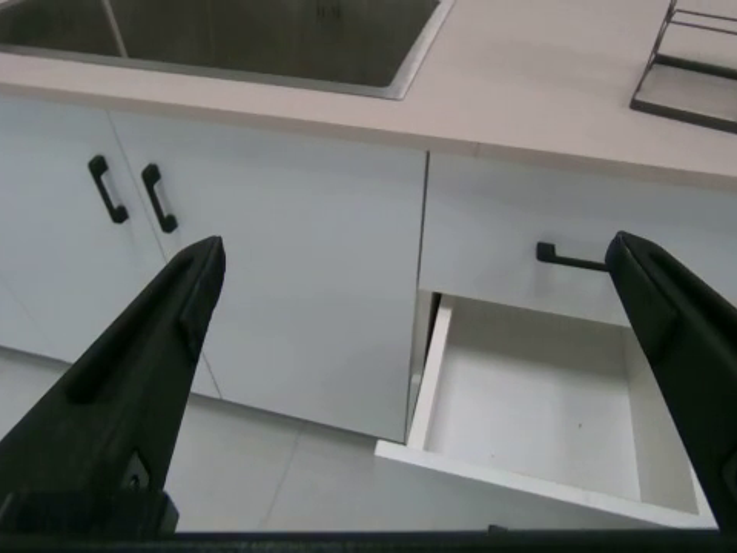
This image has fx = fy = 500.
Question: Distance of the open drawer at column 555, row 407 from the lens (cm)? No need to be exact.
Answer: About 74 centimeters from the camera.

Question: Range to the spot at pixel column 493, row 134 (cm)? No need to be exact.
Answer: About 51 centimeters.

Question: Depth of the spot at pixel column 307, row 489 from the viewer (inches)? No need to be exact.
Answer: Estimated at 39 inches.

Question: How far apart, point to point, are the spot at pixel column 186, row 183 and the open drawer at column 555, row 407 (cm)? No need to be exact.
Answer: Close to 61 centimeters.

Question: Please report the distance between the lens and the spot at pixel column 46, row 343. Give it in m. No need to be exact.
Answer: About 1.07 meters.

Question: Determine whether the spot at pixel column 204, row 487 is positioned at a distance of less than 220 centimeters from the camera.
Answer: Yes

